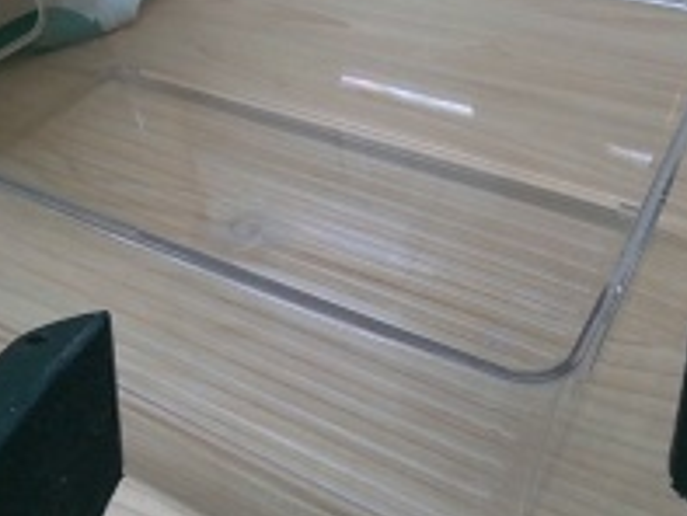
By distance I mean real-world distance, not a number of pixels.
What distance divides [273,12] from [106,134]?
0.415ft

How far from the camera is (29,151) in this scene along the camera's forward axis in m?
0.324

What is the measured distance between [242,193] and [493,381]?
18.6 cm

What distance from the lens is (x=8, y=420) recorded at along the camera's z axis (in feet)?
0.225

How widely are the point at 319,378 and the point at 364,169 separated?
0.345ft

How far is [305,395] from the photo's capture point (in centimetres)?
22.4

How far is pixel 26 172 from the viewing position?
313 millimetres

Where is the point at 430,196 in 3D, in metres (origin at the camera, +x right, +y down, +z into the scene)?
(0.033, -0.023, 0.289)

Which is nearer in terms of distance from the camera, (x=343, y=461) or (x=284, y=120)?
(x=343, y=461)

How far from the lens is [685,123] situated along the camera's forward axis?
0.183 meters

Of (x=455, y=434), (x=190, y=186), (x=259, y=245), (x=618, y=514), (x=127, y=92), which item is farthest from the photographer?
(x=127, y=92)

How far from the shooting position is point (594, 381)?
0.223 meters

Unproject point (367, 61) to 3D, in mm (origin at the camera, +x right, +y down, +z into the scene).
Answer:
(11, -93, 366)

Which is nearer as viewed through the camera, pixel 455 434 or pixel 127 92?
pixel 455 434

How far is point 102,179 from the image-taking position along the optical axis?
307mm

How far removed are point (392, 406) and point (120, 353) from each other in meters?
0.089

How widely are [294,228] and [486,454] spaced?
114 mm

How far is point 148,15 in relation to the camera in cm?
41.0

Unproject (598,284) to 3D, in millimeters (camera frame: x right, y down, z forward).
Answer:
(84, 9, 253)

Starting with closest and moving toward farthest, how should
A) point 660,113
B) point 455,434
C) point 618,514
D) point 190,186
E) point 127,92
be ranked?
point 618,514, point 455,434, point 190,186, point 660,113, point 127,92

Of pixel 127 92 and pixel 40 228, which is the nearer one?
pixel 40 228

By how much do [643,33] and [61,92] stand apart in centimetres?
27.9

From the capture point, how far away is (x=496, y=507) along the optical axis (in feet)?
0.639
